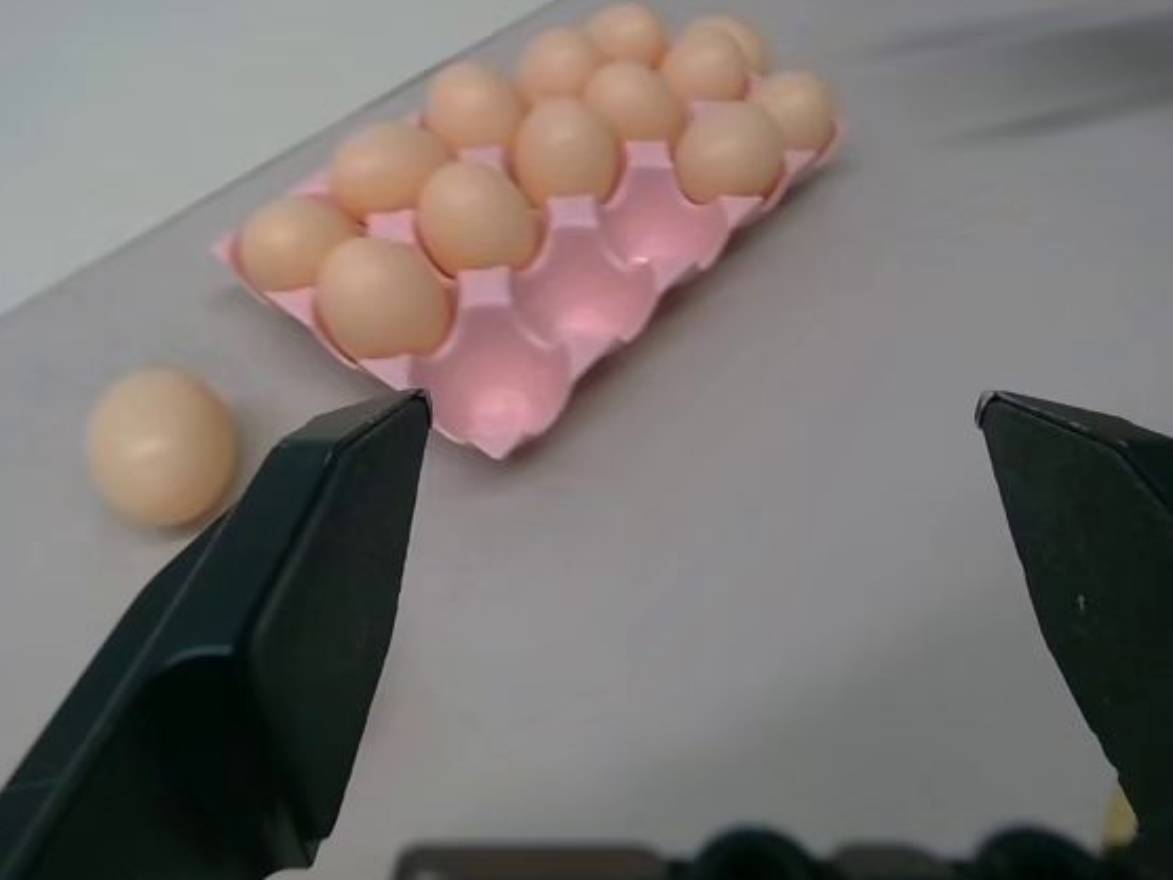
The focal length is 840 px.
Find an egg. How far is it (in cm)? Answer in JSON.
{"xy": [159, 427], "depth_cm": 22.4}
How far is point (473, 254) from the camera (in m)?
0.276
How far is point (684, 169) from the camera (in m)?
0.300
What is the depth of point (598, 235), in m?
0.287
